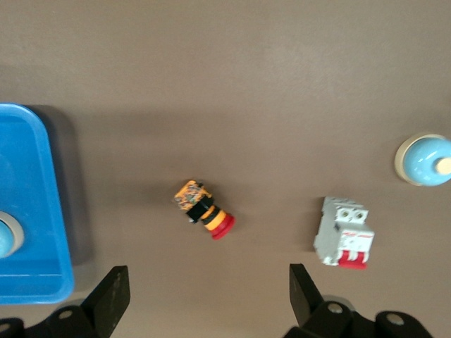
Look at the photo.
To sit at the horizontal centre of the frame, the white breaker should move left.
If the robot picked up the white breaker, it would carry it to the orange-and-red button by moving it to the left in the frame.
